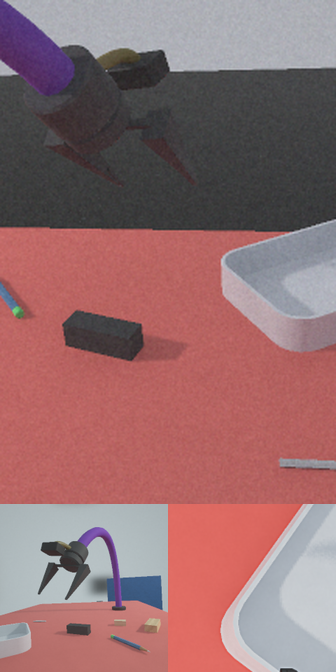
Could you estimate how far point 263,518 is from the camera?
1.006ft

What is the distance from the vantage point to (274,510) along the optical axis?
0.314 metres

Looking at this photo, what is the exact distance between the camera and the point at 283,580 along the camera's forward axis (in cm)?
28.9

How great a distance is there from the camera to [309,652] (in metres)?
0.275

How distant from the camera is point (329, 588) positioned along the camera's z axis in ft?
1.002

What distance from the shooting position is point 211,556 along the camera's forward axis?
10.72 inches

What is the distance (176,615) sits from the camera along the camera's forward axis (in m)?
0.242
